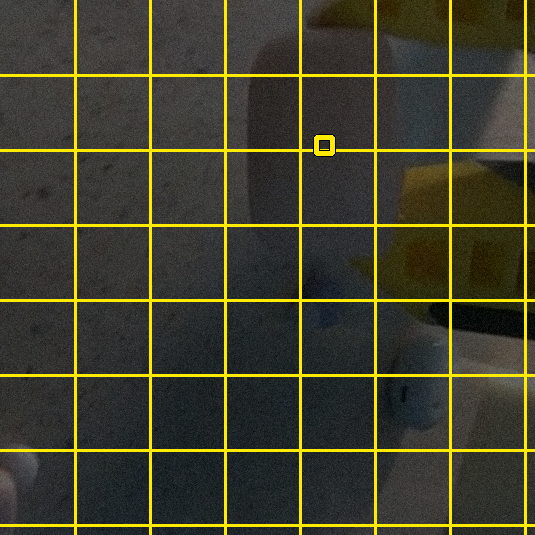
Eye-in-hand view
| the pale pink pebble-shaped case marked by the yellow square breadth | 28 millimetres. |
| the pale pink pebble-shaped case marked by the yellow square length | 44 millimetres. |
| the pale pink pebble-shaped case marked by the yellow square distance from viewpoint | 140 millimetres. |
